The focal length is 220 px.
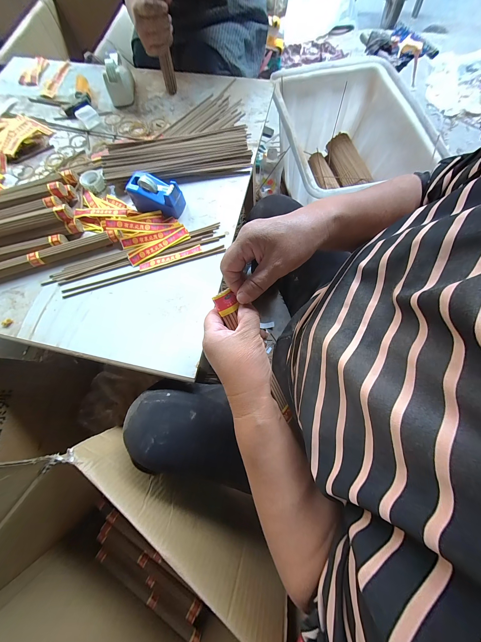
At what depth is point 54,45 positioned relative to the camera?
0.840 metres

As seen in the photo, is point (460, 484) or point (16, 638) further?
point (16, 638)

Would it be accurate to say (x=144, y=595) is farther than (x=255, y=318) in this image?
Yes

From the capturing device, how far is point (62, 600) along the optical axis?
0.453 m

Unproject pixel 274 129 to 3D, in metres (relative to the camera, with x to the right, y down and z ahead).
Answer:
(0.170, -0.951, 1.075)

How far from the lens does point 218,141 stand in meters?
0.488

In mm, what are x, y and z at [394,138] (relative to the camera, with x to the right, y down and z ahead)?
(532, -632, 747)

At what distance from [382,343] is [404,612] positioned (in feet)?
0.451

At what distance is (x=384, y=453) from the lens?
132 millimetres

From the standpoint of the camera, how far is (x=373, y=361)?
0.161m

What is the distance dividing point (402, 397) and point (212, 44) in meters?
0.978

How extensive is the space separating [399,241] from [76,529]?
2.978ft

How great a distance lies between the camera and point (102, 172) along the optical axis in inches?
18.65

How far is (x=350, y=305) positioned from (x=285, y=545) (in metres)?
0.219

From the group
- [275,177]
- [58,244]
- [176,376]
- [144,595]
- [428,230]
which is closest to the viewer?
[428,230]

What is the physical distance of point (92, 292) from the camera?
16.08 inches

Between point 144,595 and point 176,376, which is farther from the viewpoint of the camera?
point 144,595

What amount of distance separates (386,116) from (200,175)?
0.769m

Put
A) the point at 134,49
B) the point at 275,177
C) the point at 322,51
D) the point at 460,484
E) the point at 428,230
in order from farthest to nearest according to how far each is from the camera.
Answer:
the point at 322,51
the point at 275,177
the point at 134,49
the point at 428,230
the point at 460,484

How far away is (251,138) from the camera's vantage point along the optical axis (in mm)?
507

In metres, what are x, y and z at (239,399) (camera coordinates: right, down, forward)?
(-0.001, 0.072, 0.199)

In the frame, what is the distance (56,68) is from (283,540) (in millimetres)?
1172

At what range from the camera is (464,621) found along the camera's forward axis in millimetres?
92
